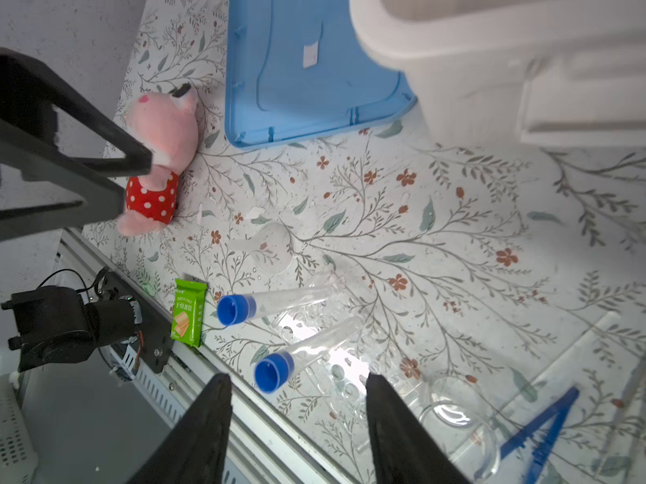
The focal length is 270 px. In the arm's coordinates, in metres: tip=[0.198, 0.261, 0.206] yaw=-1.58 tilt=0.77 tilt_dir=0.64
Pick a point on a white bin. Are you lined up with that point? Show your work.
White bin: pixel (561, 73)
Going straight down, the gripper lands at: (397, 314)
Offset right in the image ~ 0.091 m
Offset up in the image ~ 0.109 m
Image right, in the arm's axes = (cos(yaw), sin(yaw)) = (cos(-1.58), sin(-1.58)) = (-0.009, -1.000)
Image up, in the arm's axes = (-sin(yaw), cos(yaw)) = (1.000, -0.009)
Move = offset right * image right + offset up * image up = 0.091 * (-0.009, -1.000) + 0.109 * (1.000, -0.009) = (0.108, -0.092) m
Target = tip + move = (0.198, 0.261) + (0.108, -0.092) = (0.306, 0.169) m
Length of the move = sqrt(0.108**2 + (-0.092)**2) = 0.142 m
Lined up (within 0.02 m)? 0.142 >= 0.02, so no
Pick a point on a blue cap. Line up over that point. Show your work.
Blue cap: pixel (275, 367)
Going straight down, the gripper lands at: (397, 314)
Offset right in the image ~ -0.029 m
Offset up in the image ~ -0.005 m
Image right, in the arm's axes = (cos(yaw), sin(yaw)) = (cos(-1.58), sin(-1.58)) = (-0.009, -1.000)
Image up, in the arm's axes = (-sin(yaw), cos(yaw)) = (1.000, -0.009)
Move = offset right * image right + offset up * image up = -0.029 * (-0.009, -1.000) + (-0.005) * (1.000, -0.009) = (-0.005, 0.029) m
Target = tip + move = (0.198, 0.261) + (-0.005, 0.029) = (0.193, 0.290) m
Length of the move = sqrt((-0.005)**2 + 0.029**2) = 0.029 m
Already lined up (within 0.02 m)? 0.029 >= 0.02, so no
